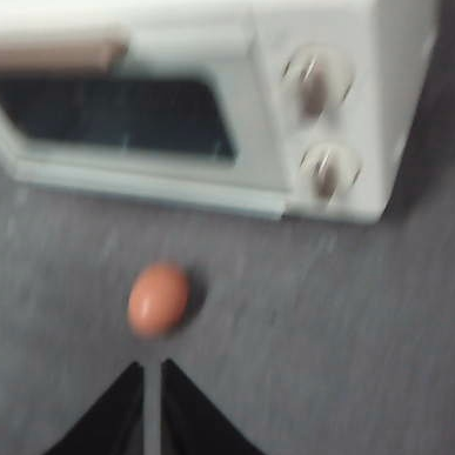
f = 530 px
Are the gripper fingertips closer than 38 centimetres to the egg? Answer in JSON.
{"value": true}

